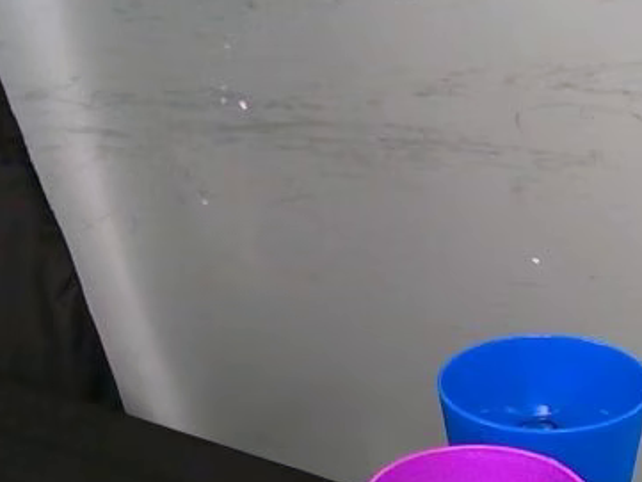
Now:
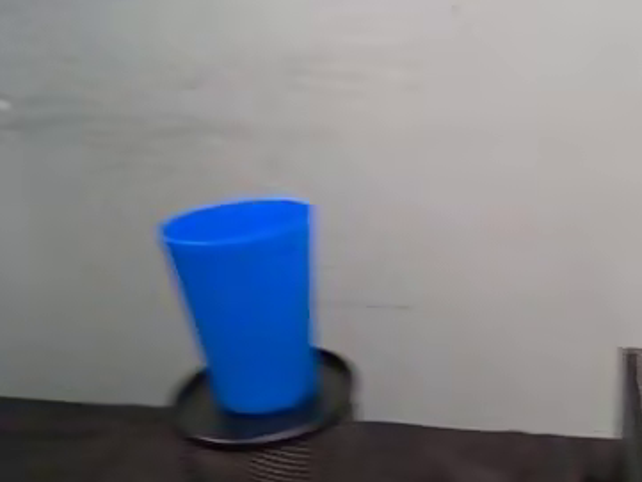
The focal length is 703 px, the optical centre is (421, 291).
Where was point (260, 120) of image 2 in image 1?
[512, 137]
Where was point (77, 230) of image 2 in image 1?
[309, 238]
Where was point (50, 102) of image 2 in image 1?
[293, 106]
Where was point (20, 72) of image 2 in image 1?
[266, 74]
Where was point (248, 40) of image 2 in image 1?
[508, 46]
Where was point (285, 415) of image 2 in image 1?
out of view
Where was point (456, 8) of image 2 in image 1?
out of view
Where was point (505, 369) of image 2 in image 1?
out of view
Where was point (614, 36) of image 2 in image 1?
out of view
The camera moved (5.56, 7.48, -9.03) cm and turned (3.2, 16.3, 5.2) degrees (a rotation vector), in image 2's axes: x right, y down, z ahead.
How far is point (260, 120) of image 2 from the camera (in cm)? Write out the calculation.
Same point in image 1: (512, 137)
Lens distortion: small
With the camera's turn undone = (512, 137) rotated by (-3.2, -16.3, -5.2) degrees = (298, 179)
Shift in y = 179 - 120 = 59 px
Pixels from centre = 179 - 291 = -112 px
Depth = (focal length · move down - pixels from centre · move ahead) / shift = (703 · 7.48 - (-112) · (-9.03)) / 59 = (5258.44 - 1011.36) / 59 = 4247.08 / 59 = 72.0 cm
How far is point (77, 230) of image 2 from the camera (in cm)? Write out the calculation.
Same point in image 1: (309, 238)
Lens distortion: small
With the camera's turn undone = (309, 238) rotated by (-3.2, -16.3, -5.2) degrees = (86, 295)
Shift in y = 295 - 230 = 65 px
Pixels from centre = 295 - 291 = 4 px
Depth = (focal length · move down - pixels from centre · move ahead) / shift = (703 · 7.48 - 4 · (-9.03)) / 65 = (5258.44 - (-36.12)) / 65 = 5294.56 / 65 = 81.5 cm
